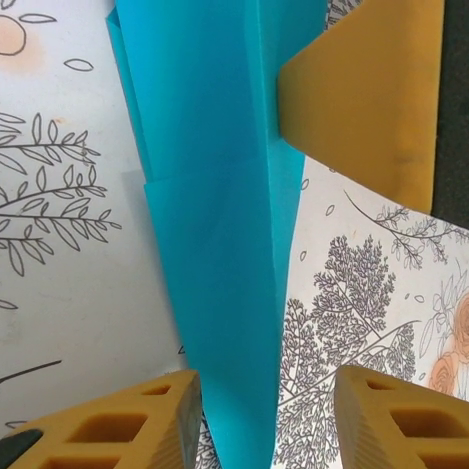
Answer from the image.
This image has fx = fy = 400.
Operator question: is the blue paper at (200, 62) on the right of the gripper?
No.
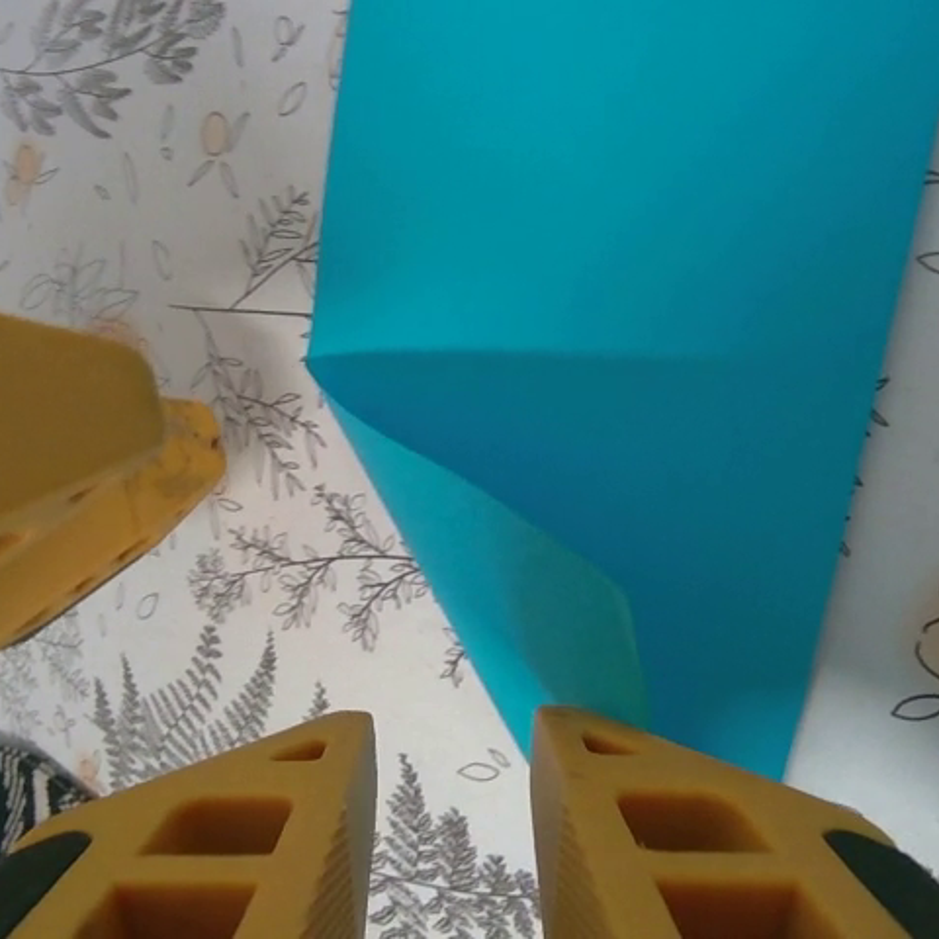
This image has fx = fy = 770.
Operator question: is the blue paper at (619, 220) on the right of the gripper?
Yes.
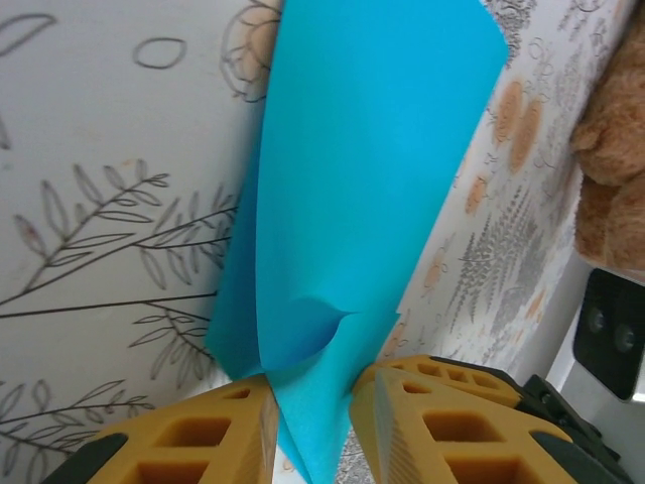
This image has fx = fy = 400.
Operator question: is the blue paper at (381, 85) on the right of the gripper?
Yes.
